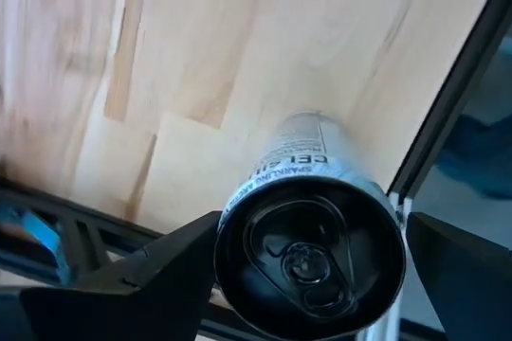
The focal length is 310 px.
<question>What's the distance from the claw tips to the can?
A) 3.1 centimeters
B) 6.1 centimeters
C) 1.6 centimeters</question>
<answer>C) 1.6 centimeters</answer>
